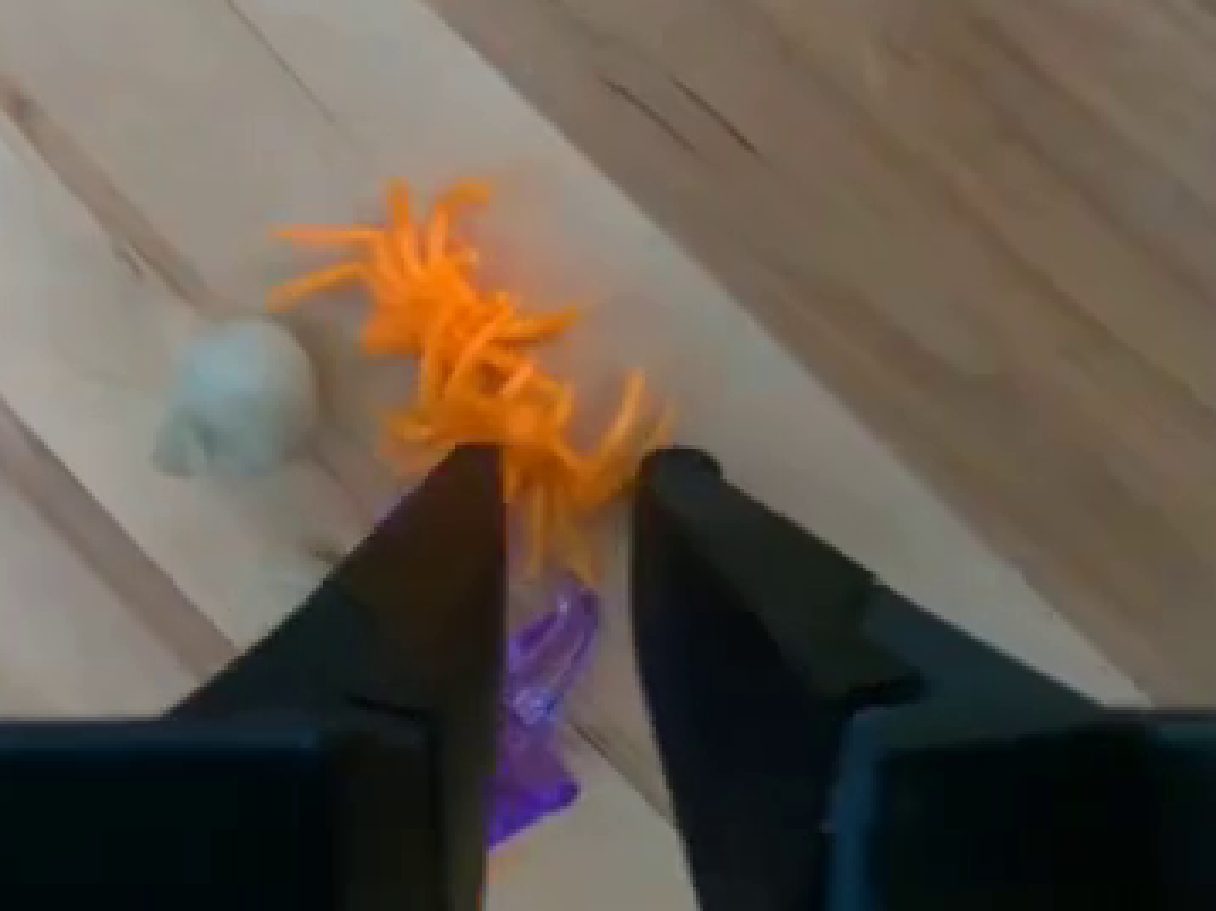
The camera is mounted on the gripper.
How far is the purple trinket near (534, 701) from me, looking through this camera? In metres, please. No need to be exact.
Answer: 0.12 m
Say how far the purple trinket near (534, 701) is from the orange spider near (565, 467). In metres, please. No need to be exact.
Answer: 0.03 m
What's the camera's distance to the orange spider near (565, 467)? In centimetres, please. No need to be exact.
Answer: 11 cm
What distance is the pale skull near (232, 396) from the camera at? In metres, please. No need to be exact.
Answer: 0.11 m
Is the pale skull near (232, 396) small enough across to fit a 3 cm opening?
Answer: yes
